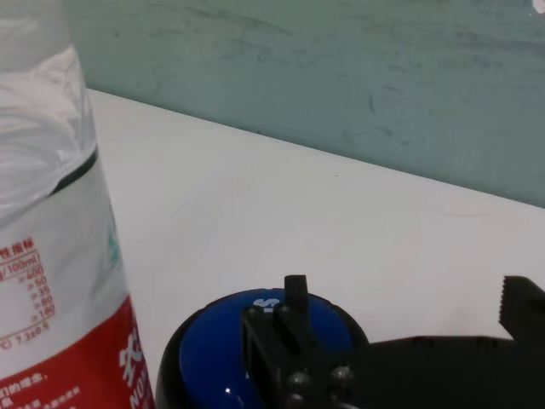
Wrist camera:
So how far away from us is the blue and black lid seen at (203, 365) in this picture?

18.2 cm

